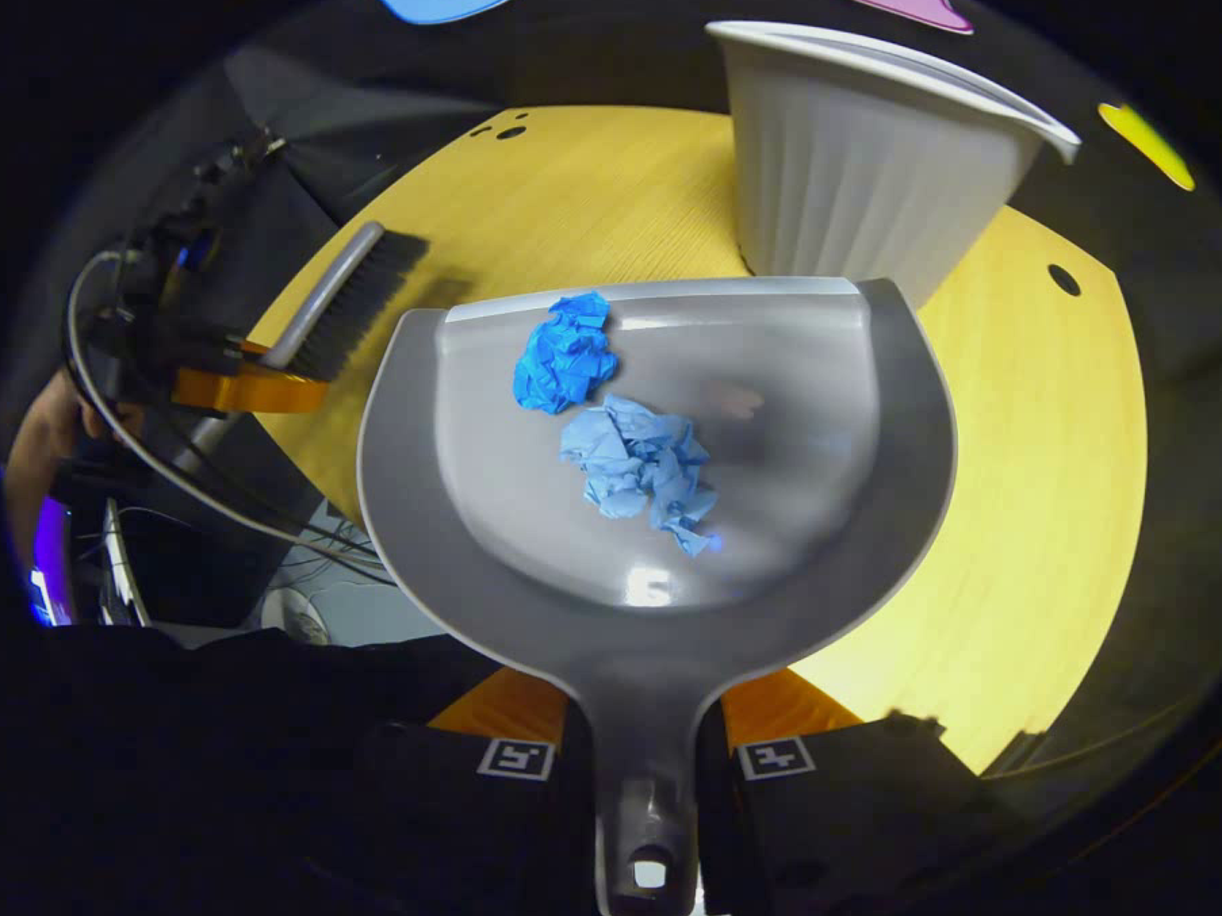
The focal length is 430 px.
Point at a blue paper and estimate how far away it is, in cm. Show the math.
Position in the image: (638, 452)
Endpoints: (563, 429), (714, 499)
Span in pixels = √((714 - 563)² + (499 - 429)²) = 166 px
Actual span ≈ 6.2 cm
Depth = focal length · actual span / span in pixels = 430 · 6.2 / 166 = 16.1 cm
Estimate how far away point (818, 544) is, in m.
0.131
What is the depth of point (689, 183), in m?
0.362
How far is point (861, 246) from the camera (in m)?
0.164
